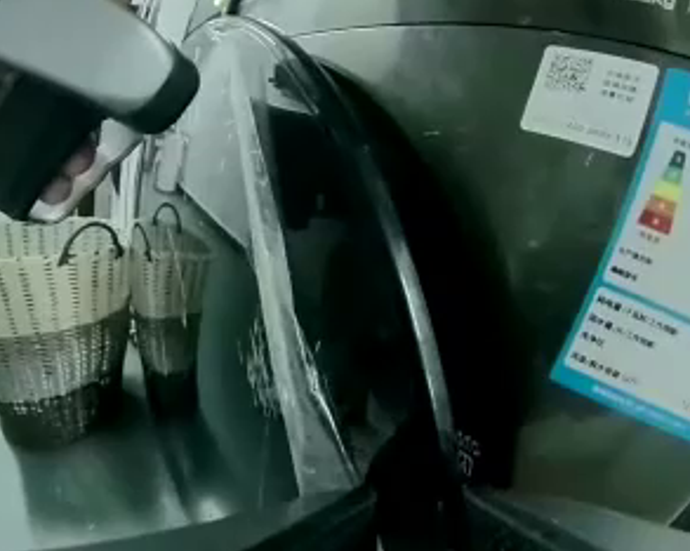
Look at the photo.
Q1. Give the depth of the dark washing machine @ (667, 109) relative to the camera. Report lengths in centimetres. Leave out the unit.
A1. 7.7

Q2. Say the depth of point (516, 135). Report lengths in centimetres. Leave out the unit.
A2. 11.2

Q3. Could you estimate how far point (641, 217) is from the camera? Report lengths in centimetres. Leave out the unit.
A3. 8.5

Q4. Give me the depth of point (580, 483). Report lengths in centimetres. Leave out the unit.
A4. 10.1

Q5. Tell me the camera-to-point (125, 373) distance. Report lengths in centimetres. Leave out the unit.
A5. 93.5

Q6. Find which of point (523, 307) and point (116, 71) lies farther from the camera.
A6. point (523, 307)

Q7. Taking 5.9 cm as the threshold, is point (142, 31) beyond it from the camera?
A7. Yes.

